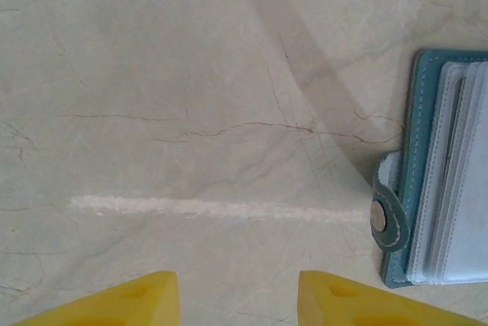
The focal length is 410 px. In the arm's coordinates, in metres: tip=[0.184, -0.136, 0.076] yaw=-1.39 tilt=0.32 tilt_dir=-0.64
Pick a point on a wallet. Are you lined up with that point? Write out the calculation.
Wallet: pixel (470, 207)
Spot straight below the gripper: (197, 195)
Error right in the picture ~ 0.111 m
Error up in the picture ~ -0.010 m
Picture right, in the arm's axes = (cos(yaw), sin(yaw)) = (cos(-1.39), sin(-1.39)) = (0.180, -0.984)
Picture up, in the arm's axes = (-sin(yaw), cos(yaw)) = (0.984, 0.180)
Move = error right * picture right + error up * picture up = 0.111 * (0.180, -0.984) + (-0.010) * (0.984, 0.180) = (0.010, -0.111) m
Goal = tip + move = (0.184, -0.136) + (0.010, -0.111) = (0.194, -0.247) m
Distance to move = sqrt(0.010**2 + (-0.111)**2) = 0.111 m
Lined up (within 0.02 m)? 0.111 >= 0.02, so no
